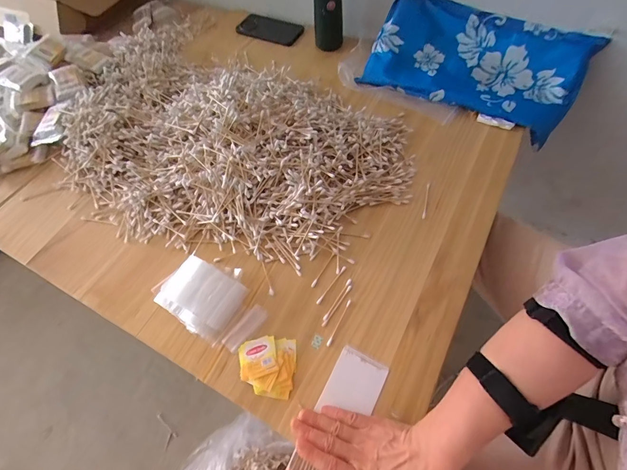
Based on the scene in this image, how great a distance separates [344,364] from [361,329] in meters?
0.048

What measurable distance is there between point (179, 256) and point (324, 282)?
222 millimetres

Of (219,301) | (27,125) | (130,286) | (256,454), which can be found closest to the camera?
(219,301)

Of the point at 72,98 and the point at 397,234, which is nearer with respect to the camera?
the point at 397,234

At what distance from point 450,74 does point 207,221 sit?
44.9cm

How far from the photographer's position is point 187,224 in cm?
51.8

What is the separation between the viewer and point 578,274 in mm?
278

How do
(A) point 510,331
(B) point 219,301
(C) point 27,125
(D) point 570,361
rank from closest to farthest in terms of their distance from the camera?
1. (D) point 570,361
2. (A) point 510,331
3. (B) point 219,301
4. (C) point 27,125

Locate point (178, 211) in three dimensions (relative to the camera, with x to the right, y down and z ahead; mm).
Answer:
(-211, -38, 518)

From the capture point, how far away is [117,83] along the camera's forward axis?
617mm

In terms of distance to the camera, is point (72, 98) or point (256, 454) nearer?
point (72, 98)

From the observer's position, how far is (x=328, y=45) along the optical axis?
0.665 metres

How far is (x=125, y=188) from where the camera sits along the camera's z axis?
551mm

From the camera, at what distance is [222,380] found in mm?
411

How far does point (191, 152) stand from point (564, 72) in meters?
0.560

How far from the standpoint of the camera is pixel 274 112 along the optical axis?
0.528 m

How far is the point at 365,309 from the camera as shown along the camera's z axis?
0.441m

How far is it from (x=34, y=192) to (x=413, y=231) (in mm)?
639

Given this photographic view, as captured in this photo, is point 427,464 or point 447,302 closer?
point 427,464

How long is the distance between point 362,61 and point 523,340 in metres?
0.517

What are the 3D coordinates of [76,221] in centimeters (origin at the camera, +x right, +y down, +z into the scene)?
(-38.6, -2.2, 53.9)

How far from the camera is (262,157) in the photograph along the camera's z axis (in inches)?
20.25

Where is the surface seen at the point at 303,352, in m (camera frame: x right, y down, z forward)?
(-0.013, 0.151, 0.426)
